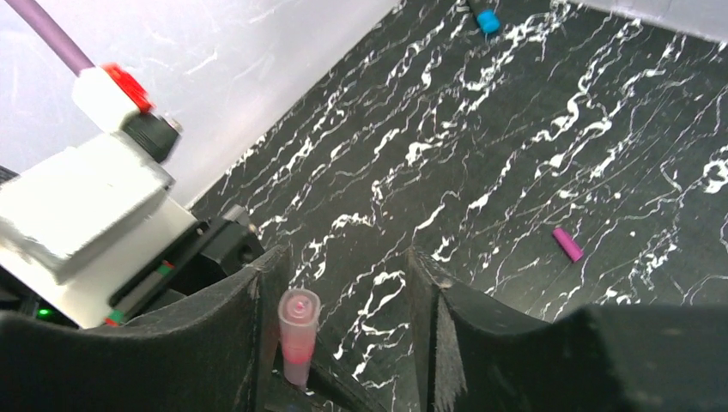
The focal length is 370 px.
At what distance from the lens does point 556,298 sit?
40.7cm

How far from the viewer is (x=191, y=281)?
6.19 inches

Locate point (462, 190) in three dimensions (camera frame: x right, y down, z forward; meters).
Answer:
(0.131, -0.026, 0.499)

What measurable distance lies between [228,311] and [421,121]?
0.524 m

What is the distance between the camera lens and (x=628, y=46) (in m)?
0.510

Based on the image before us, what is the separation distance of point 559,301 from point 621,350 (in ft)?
1.403

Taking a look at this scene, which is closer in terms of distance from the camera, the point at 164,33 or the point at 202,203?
the point at 164,33

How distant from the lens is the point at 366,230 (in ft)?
1.702

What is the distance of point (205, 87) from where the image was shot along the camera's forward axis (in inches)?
23.55

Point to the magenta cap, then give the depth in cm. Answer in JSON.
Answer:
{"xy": [567, 244], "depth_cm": 42.0}

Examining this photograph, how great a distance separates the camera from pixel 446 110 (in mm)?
562

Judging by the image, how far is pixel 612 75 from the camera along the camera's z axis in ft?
1.638

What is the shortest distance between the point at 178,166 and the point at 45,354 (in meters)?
0.677

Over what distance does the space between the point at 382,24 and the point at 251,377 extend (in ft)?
2.352

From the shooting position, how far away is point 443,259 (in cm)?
46.7

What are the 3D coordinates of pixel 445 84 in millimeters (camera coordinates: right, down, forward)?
(126, -197, 584)

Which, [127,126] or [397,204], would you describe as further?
[397,204]

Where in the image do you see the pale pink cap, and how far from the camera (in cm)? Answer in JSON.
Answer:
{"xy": [298, 335], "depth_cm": 13.1}

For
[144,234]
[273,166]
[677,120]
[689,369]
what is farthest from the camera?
[273,166]
